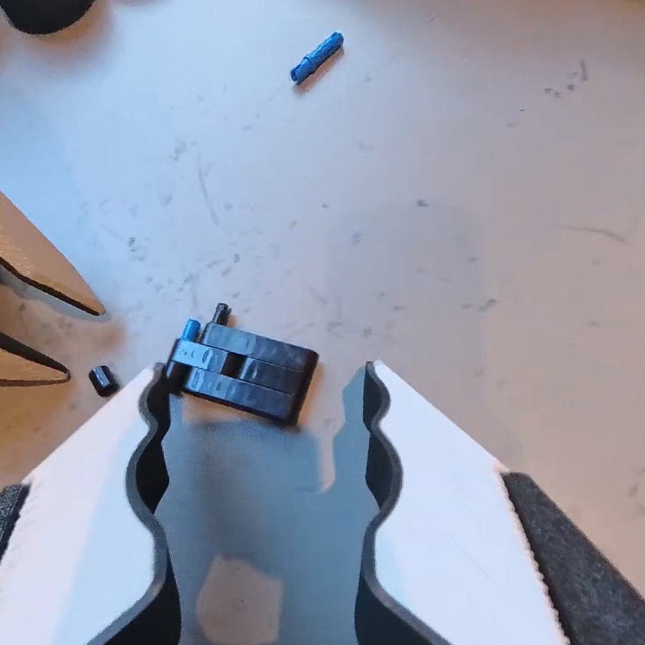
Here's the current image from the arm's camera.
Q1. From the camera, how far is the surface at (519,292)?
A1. 17 centimetres

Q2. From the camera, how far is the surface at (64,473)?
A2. 8 centimetres

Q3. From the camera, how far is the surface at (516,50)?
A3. 21 centimetres

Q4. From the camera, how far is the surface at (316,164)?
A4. 20 centimetres

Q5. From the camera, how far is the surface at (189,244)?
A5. 19 centimetres

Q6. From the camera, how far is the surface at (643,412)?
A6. 15 centimetres

